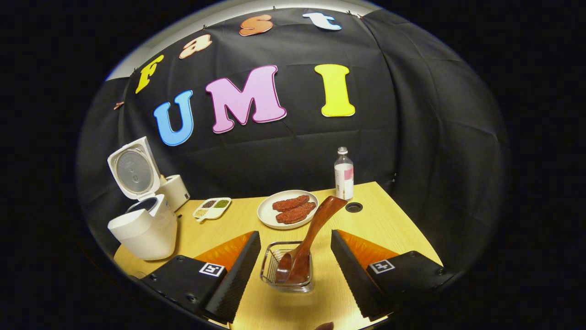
Can you tell how far the spot at pixel x=260, y=79 is from the camera?
Answer:
53.2 centimeters
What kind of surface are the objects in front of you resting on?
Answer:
A light wooden table
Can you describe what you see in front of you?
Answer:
I see a light wooden table with a white appliance, a small sectioned dish, a pale plate of reddish-brown food, a bottle and a wire basket holding a brown wooden utensil. Behind it hangs a black cloth with colourful letters spelling "Fast UMI". My two gripper fingers reach in from the bottom of the view.
what is distance of the small bottle at pixel x=344, y=174 to the camera
Answer:
43.2 centimeters
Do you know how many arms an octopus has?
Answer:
An octopus has eight arms.
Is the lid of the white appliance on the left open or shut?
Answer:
Open
